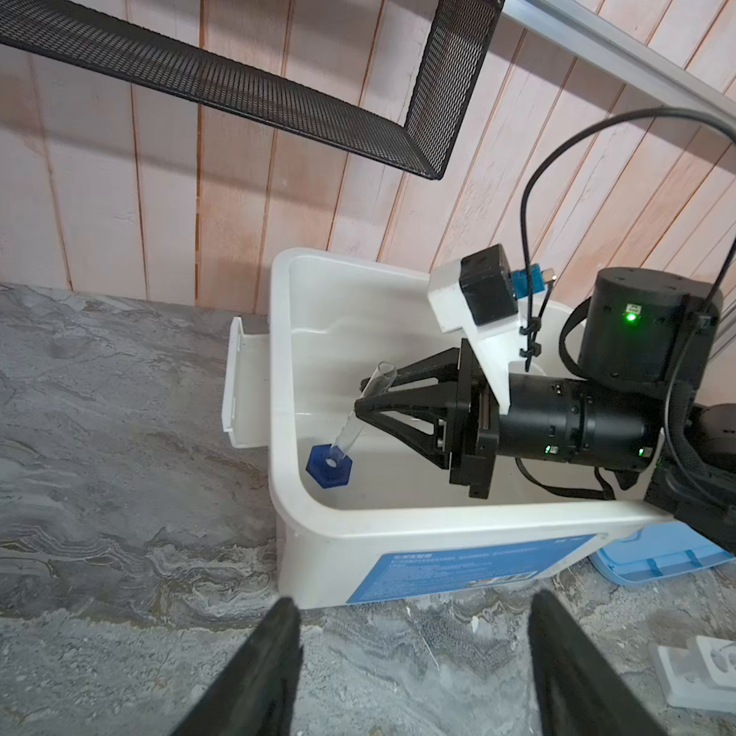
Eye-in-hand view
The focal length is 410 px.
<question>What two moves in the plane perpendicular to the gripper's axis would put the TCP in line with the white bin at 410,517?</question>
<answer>1 mm right / 65 mm down</answer>
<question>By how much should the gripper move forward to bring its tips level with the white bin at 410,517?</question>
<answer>about 97 mm</answer>
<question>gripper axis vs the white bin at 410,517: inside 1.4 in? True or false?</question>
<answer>false</answer>
